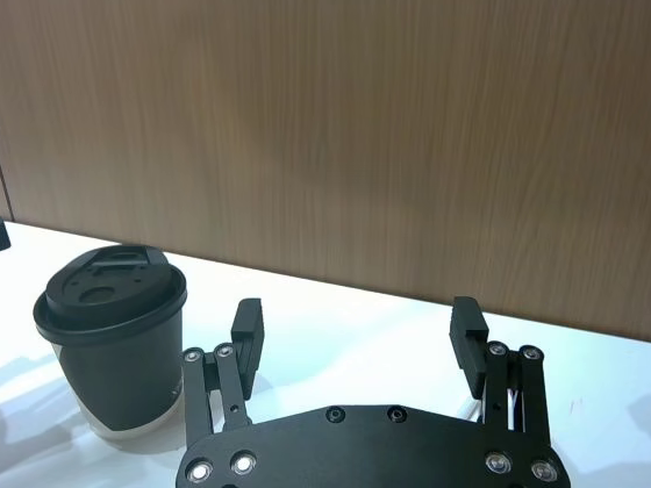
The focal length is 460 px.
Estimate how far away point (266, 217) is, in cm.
48.4
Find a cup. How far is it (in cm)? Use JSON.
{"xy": [112, 337], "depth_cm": 25.1}
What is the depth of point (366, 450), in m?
0.11
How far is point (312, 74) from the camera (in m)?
0.41
